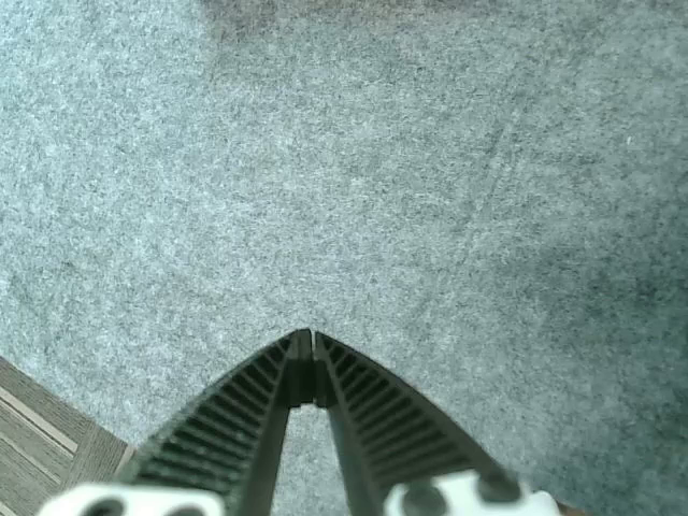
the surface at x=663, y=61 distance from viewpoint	23cm.
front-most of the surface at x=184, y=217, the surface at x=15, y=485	The surface at x=184, y=217.
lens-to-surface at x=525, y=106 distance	24cm.
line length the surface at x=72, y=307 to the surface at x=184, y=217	10cm.
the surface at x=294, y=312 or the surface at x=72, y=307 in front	The surface at x=294, y=312.
